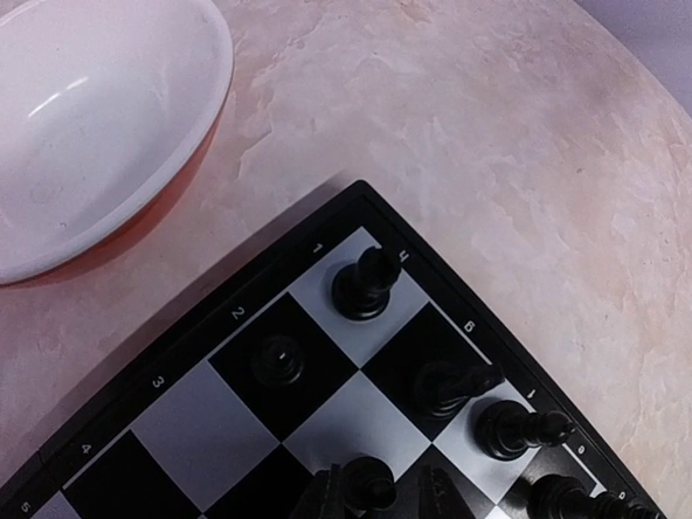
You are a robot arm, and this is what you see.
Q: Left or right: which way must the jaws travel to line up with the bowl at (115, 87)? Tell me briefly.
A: Left, that's it.
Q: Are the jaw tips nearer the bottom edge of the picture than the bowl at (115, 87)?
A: Yes.
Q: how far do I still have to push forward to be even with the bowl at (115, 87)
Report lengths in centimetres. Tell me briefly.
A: 8.7 centimeters along the approach axis.
